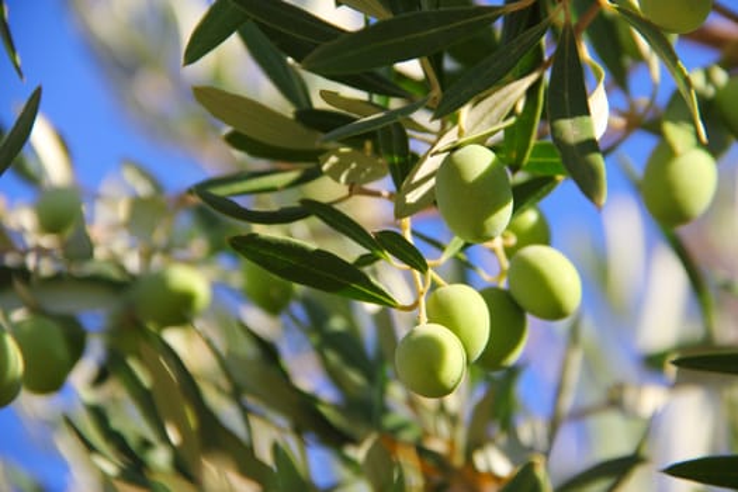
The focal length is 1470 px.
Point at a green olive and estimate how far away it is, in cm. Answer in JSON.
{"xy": [474, 193], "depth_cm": 33.2}
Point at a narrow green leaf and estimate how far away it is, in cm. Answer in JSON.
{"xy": [399, 40], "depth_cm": 33.6}
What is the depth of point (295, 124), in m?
0.40
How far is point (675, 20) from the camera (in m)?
0.33
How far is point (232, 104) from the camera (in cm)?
38.9
